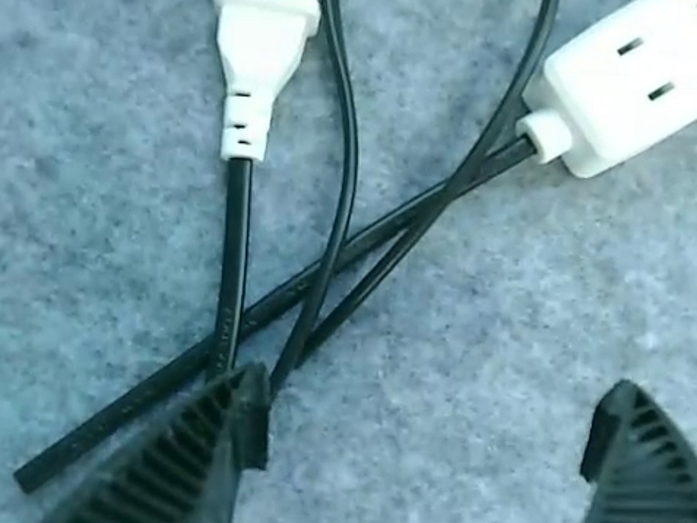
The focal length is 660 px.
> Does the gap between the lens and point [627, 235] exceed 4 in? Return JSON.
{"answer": true}
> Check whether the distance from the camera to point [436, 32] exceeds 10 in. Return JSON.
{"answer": false}
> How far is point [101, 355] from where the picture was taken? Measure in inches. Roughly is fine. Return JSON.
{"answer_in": 5}
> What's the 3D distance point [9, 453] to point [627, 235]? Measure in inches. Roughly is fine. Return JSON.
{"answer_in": 6}
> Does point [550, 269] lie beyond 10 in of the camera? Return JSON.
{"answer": false}
